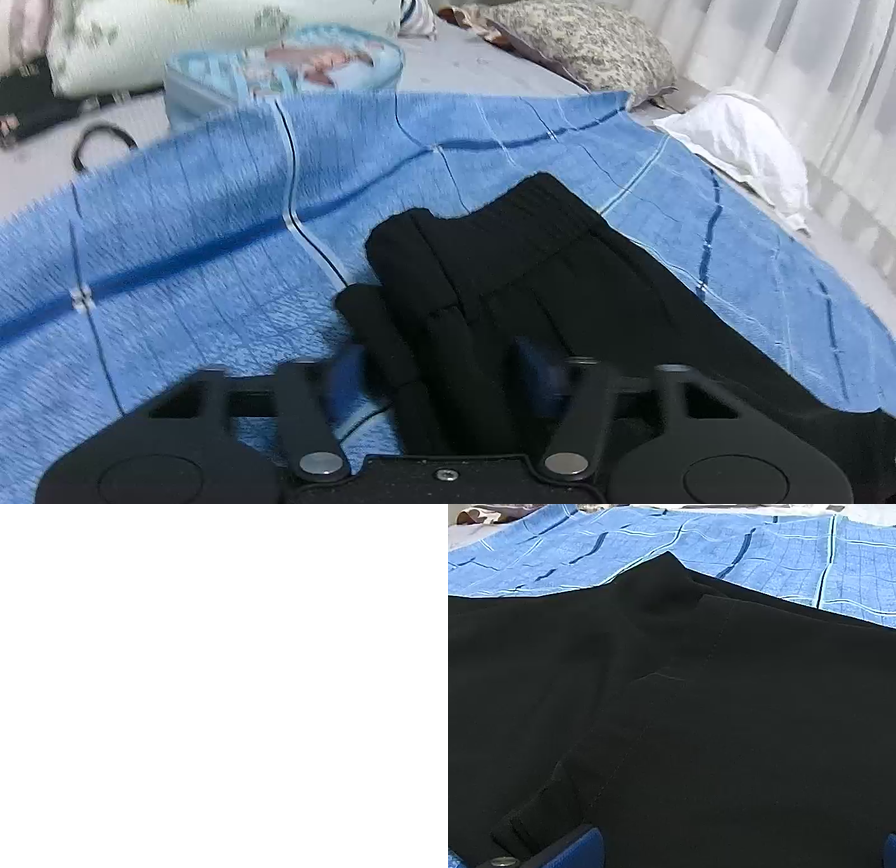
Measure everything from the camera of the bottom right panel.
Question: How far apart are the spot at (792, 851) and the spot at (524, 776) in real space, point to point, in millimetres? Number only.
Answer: 105

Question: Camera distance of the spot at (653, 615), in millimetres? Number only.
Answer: 309

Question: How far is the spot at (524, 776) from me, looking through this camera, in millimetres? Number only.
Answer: 179

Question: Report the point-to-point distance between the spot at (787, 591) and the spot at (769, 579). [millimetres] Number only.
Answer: 37

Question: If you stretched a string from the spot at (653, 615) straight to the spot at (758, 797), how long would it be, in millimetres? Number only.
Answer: 178

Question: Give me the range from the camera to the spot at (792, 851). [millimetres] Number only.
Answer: 137

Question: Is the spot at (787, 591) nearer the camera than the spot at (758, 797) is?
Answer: No

